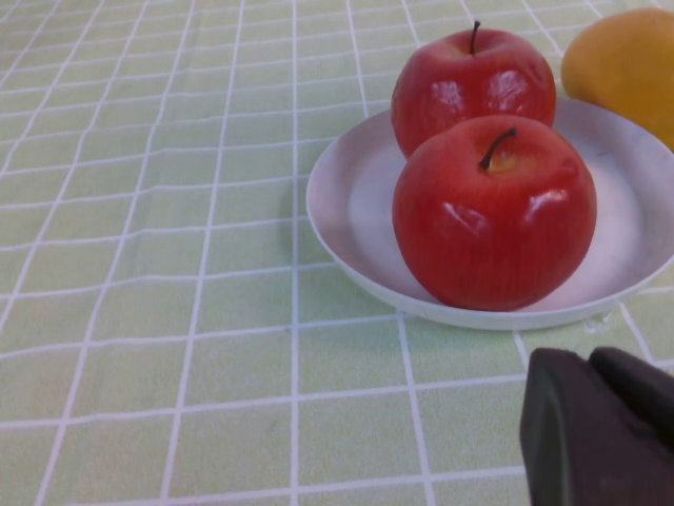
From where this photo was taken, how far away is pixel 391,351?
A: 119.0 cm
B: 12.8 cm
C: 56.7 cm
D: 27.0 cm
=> D
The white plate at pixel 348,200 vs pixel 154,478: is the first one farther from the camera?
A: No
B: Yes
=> B
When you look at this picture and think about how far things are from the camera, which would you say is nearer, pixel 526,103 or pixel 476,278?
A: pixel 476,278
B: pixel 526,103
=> A
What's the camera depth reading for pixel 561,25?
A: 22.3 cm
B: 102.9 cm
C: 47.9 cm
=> C
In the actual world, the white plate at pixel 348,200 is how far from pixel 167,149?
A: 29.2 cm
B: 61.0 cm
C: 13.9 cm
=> C
